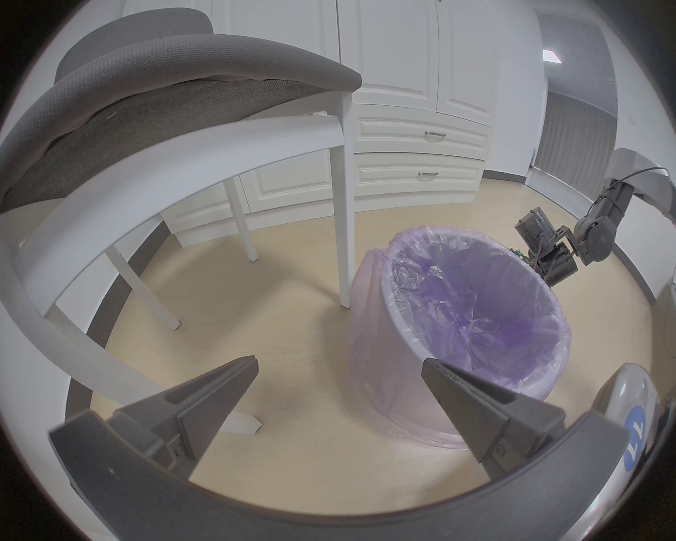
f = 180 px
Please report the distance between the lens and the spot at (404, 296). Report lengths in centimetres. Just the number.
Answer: 17.6
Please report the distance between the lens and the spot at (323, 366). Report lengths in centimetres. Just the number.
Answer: 34.2
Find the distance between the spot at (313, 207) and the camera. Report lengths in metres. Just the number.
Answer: 0.766
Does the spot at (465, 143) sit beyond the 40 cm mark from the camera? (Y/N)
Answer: Y
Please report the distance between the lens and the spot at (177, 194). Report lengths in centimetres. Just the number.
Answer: 8.0
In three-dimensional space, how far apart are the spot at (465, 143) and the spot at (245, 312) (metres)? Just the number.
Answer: 1.123
